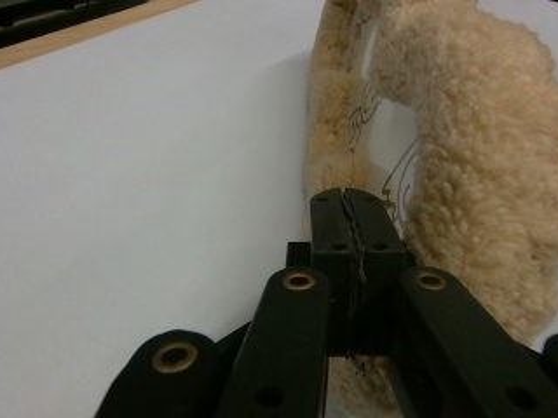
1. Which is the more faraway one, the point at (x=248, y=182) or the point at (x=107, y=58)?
point at (x=107, y=58)
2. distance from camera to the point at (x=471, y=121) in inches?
3.6
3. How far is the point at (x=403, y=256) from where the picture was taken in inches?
3.0
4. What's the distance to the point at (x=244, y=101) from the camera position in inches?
11.6
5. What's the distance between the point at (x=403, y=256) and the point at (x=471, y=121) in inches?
1.6
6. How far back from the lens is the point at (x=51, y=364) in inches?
6.4
